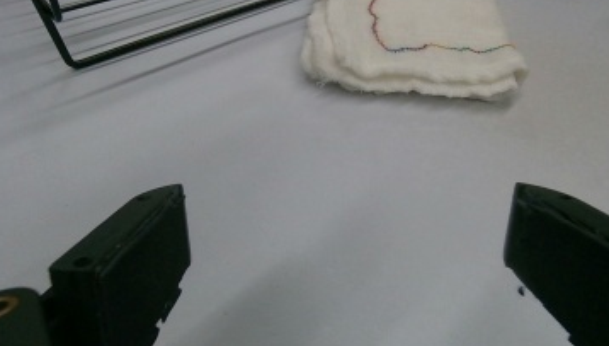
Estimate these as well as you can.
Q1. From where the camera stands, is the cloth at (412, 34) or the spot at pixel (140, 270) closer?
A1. spot at pixel (140, 270)

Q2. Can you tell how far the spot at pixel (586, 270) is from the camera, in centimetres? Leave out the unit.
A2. 6.8

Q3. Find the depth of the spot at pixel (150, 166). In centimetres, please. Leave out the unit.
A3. 17.4

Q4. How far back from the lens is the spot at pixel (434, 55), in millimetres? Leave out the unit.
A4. 226

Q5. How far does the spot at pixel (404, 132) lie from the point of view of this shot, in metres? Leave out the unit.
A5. 0.204

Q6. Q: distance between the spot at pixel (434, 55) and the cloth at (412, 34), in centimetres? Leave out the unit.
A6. 2.2

